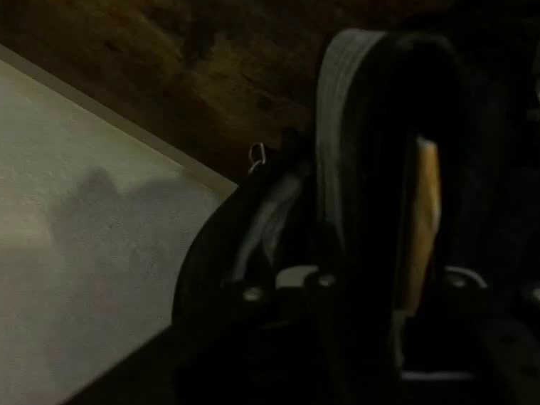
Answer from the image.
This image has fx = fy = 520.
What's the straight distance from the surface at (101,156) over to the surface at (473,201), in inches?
around 14.6 in
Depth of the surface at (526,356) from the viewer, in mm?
around 92 mm
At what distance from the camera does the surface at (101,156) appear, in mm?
around 497 mm
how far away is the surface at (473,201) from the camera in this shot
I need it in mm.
around 227 mm
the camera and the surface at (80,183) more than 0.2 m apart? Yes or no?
yes
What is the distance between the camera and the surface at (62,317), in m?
around 0.326 m
